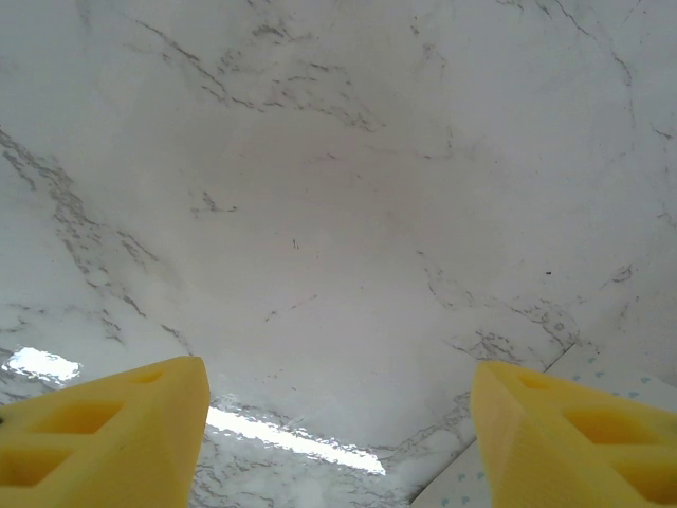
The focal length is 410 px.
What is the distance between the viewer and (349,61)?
148 mm

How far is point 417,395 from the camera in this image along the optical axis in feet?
0.578

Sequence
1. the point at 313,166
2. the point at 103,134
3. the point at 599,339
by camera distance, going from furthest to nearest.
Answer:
the point at 599,339 → the point at 313,166 → the point at 103,134

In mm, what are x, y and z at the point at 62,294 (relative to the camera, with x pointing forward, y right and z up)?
(130, -87, -13)

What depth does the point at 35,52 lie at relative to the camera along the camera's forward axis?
11.9 centimetres

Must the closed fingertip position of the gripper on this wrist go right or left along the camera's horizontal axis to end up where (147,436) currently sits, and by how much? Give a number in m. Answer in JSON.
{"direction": "left", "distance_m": 0.032}

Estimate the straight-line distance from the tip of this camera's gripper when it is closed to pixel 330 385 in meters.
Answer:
0.072

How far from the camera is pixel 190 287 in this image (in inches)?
5.57

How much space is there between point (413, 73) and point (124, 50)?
0.325 feet

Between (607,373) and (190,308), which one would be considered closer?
(190,308)

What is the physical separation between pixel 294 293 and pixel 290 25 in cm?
9.3

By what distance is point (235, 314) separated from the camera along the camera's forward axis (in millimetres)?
148

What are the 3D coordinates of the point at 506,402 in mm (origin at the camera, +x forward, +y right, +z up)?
(78, 32, -28)

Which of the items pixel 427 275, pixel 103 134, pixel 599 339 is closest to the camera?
pixel 103 134

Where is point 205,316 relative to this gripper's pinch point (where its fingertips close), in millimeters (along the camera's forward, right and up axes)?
(49, -47, 7)

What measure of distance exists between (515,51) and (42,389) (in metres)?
0.214

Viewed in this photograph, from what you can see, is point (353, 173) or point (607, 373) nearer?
point (353, 173)

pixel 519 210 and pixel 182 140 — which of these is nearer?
pixel 182 140

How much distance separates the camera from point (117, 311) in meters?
0.135

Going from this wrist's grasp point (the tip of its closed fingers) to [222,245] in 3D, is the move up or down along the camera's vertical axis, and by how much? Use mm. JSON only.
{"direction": "up", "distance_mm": 33}

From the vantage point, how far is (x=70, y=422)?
0.070 m

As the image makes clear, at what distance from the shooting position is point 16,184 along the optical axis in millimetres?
122

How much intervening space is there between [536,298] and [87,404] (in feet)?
0.590

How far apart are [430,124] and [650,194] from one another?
127 mm

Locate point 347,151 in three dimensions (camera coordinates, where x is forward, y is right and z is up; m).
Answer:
(0.152, 0.004, 0.037)

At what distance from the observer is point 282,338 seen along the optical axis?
0.154 metres

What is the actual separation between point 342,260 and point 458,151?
65 millimetres
